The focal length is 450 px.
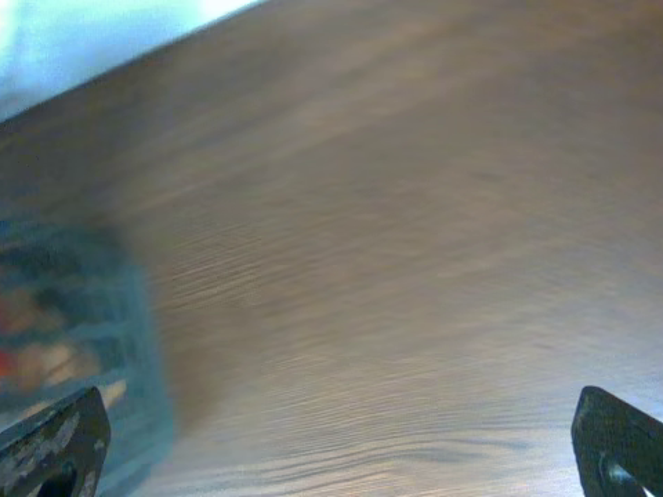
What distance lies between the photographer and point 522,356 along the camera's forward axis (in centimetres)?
32.5

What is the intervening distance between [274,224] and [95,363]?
0.170 metres

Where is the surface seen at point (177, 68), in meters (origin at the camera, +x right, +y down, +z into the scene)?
(-0.146, -0.171, 0.428)

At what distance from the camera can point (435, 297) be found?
346mm

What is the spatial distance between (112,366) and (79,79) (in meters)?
0.295

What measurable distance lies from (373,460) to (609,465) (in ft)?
0.975

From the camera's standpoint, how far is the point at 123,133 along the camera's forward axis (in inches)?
17.25

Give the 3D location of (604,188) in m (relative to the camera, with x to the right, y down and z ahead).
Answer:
(0.200, -0.044, 0.319)

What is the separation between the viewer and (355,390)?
0.357 m

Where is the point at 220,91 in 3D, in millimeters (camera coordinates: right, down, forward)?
(-102, -144, 413)

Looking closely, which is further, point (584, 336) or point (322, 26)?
point (322, 26)

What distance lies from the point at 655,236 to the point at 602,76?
125 mm

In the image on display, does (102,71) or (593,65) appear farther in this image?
(102,71)

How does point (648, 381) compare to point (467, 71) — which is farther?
point (467, 71)

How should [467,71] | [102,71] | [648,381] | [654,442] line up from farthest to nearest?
1. [102,71]
2. [467,71]
3. [648,381]
4. [654,442]

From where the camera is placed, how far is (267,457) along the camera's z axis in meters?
0.372

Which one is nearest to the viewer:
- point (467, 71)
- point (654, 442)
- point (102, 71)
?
point (654, 442)

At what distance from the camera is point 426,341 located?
345mm

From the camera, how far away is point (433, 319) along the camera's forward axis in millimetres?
345

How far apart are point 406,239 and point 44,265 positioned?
0.258m

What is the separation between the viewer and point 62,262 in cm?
32.3

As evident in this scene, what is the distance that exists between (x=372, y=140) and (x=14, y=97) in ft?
1.199

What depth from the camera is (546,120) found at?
13.16 inches
